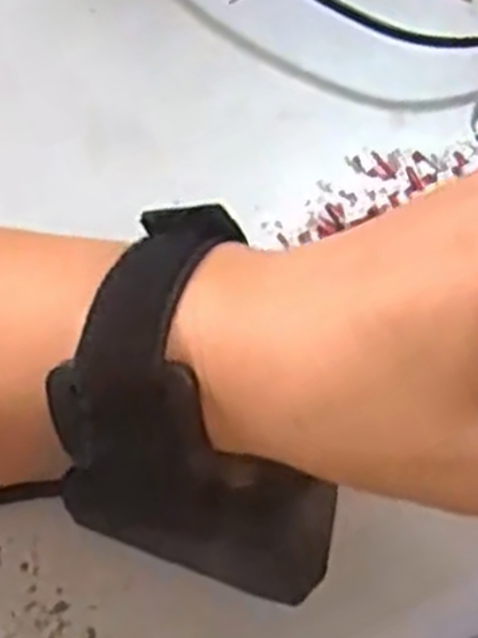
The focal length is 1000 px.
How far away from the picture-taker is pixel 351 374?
0.201m

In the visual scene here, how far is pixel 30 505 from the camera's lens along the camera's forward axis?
1.037 feet

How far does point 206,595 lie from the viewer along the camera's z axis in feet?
1.026

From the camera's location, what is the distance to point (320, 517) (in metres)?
0.272

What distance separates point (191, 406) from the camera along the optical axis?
0.747ft

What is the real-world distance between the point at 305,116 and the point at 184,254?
0.145 metres

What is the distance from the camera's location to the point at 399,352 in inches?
7.68

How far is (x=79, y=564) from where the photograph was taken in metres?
0.314

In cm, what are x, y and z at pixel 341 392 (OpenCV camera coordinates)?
(2.1, 1.5, 20.4)

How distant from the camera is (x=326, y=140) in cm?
36.8

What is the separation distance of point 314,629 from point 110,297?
132 millimetres

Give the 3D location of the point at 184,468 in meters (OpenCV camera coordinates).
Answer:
(-0.013, 0.034, 0.243)

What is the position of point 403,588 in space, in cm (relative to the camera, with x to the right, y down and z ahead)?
(5.1, 8.2, 31.9)

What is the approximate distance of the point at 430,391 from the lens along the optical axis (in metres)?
0.195
